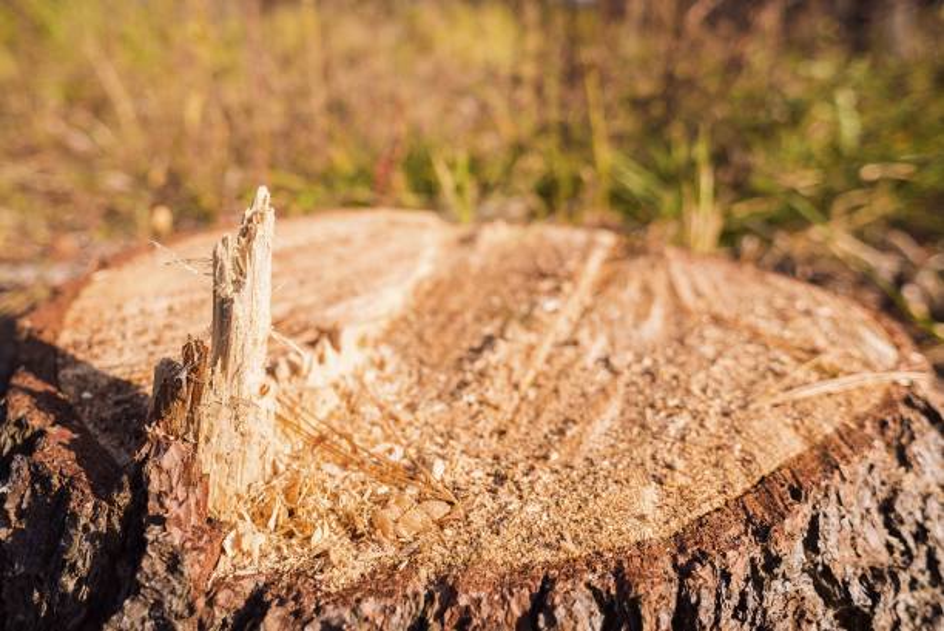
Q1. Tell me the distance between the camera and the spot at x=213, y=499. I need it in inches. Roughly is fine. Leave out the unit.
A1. 17

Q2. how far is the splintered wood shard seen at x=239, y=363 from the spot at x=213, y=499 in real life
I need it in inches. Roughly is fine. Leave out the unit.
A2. 2

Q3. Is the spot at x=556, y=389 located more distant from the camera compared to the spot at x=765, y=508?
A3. Yes

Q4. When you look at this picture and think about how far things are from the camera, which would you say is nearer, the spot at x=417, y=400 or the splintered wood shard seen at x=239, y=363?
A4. splintered wood shard seen at x=239, y=363

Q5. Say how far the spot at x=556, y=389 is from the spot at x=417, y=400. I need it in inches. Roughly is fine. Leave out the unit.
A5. 3

